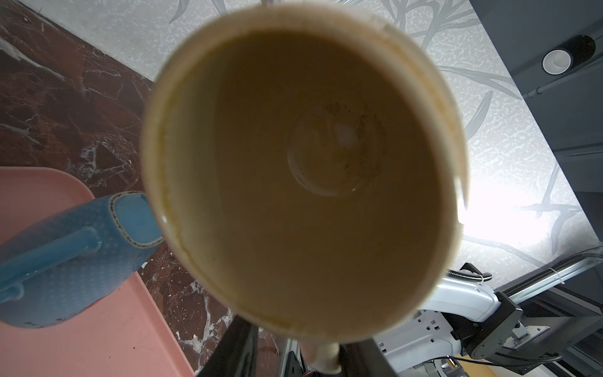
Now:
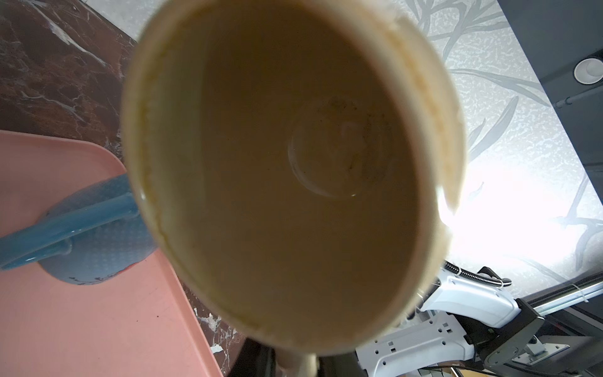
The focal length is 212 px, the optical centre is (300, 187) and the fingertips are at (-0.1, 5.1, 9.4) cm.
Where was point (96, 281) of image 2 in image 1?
[58, 322]
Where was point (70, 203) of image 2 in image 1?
[21, 242]
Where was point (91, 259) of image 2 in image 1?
[48, 301]
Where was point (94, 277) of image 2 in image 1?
[54, 318]
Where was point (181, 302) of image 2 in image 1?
[160, 328]
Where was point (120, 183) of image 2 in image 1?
[82, 213]
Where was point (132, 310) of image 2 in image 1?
[103, 346]
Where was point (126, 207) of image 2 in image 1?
[83, 243]
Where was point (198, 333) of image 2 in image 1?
[180, 359]
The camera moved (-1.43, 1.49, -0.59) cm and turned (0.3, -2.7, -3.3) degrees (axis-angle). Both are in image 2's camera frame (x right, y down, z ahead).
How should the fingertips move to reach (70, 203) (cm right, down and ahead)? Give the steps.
In image 1: (21, 242)
Lens distortion: small
Corrected for the turn = (21, 242) rotated by (-0.3, 2.7, 3.3) degrees = (44, 225)
Parallax in x = 44 - 70 = -26 px
Pixels from centre = 44 - 300 = -256 px
Depth = (focal length · move right - pixels from centre · move ahead) / parallax = (212 · (-1.43) - (-256) · (-0.59)) / (-26) = (-303.16 - 151.04) / (-26) = -454.2 / (-26) = 17.5 cm
Right of the camera = (x - centre x) · depth / focal length = (70 - 300) · 17.5 / 212 = -19.0 cm
Down from the camera = (y - centre y) · depth / focal length = (203 - 187) · 17.5 / 212 = 1.3 cm
Offset = (right, down, depth) - fingertips = (-19.0, 1.3, 17.5) - (-0.1, 5.1, 9.4) = (-18.9, -3.8, 8.1) cm
Between the fingers? no
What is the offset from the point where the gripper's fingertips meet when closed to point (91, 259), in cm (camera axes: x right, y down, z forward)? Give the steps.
In image 1: (48, 301)
Lens distortion: small
Corrected for the turn = (48, 301) rotated by (-0.3, 2.7, 3.3) degrees = (65, 283)
Parallax in x = 65 - 91 = -26 px
Pixels from centre = 65 - 300 = -235 px
Depth = (focal length · move right - pixels from centre · move ahead) / parallax = (212 · (-1.43) - (-235) · (-0.59)) / (-26) = (-303.16 - 138.65) / (-26) = -441.81 / (-26) = 17.0 cm
Right of the camera ≈ -16.8 cm
Down from the camera ≈ 5.4 cm
Offset = (right, down, depth) - fingertips = (-16.8, 5.4, 17.0) - (-0.1, 5.1, 9.4) = (-16.7, 0.3, 7.6) cm
Between the fingers? no
